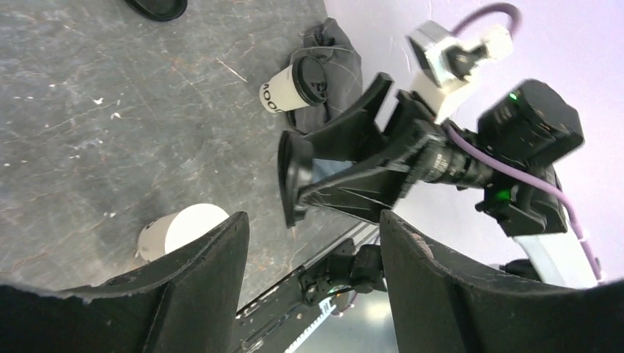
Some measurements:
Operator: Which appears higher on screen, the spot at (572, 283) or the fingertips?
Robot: The fingertips.
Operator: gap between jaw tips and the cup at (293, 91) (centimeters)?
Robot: 43.0 cm.
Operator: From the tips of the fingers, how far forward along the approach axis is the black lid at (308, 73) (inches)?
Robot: 15.9 in.
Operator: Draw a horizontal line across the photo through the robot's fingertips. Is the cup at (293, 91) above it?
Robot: Yes.
